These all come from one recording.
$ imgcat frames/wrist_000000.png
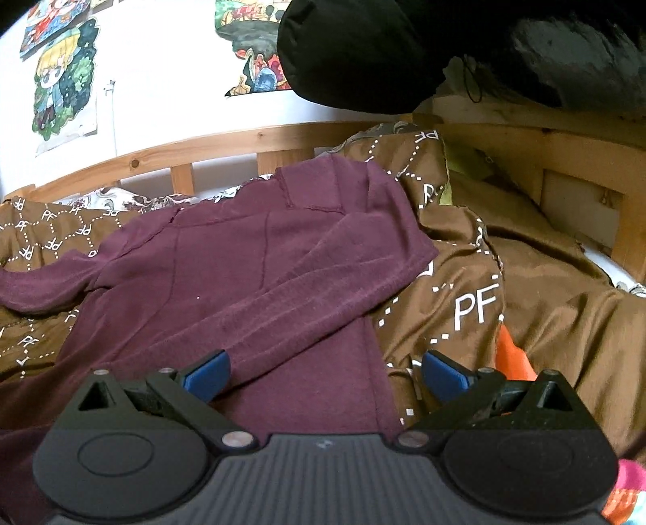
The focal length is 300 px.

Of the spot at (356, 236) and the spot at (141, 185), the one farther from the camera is the spot at (141, 185).
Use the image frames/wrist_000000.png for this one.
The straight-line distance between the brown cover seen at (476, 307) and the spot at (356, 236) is 14.2 cm.
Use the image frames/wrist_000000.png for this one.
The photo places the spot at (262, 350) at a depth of 19.9 cm.
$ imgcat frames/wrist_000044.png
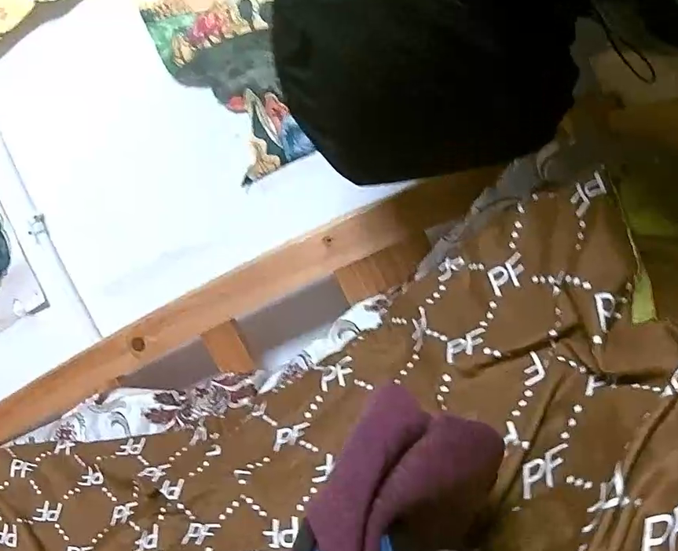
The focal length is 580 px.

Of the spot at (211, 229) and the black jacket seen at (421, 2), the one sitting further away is the spot at (211, 229).
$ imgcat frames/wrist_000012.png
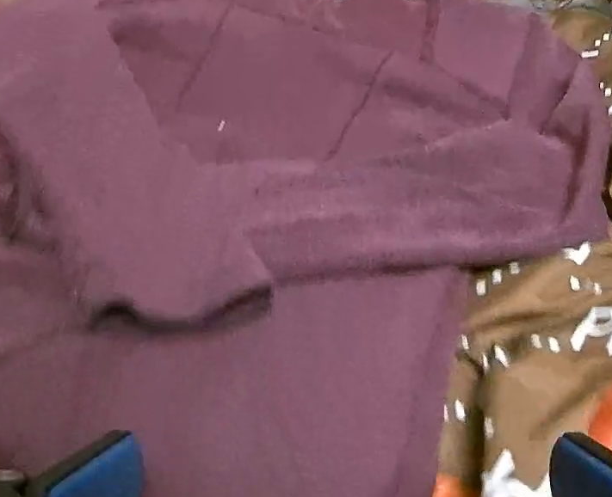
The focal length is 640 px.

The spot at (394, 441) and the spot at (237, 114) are 27.4 cm apart.
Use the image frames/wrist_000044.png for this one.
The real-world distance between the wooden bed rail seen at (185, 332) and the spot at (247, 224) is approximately 16.5 cm.
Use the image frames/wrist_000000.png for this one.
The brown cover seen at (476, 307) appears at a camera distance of 17.2 cm.
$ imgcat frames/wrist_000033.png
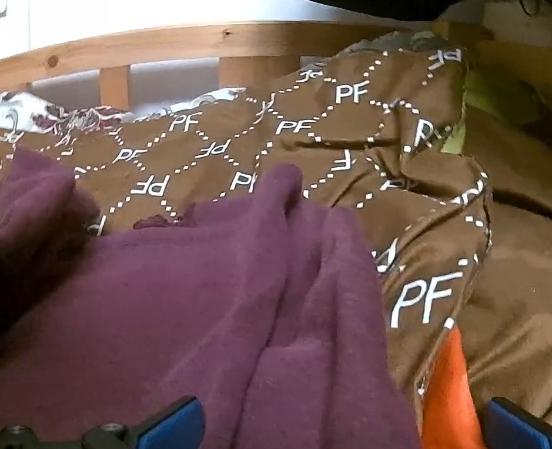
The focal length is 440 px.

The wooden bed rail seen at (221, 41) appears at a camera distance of 60.4 cm.
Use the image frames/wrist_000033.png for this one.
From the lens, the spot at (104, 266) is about 29.5 cm away.
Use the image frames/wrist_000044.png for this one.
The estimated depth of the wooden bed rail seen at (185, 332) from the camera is 73.4 cm.
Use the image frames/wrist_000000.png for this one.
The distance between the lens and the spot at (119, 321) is 25.5 cm.
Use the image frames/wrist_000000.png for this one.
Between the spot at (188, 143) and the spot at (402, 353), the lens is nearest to the spot at (402, 353).
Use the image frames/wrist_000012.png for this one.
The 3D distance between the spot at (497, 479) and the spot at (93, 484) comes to 13.7 cm.
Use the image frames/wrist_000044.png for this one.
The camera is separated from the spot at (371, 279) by 70.2 cm.
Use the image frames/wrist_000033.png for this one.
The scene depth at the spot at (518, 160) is 30.1 cm.
